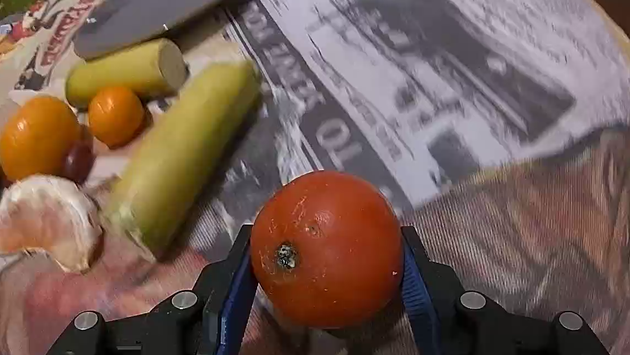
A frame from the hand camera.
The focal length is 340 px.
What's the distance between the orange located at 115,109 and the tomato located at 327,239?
6.2 inches
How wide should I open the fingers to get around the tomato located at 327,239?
1.7 inches
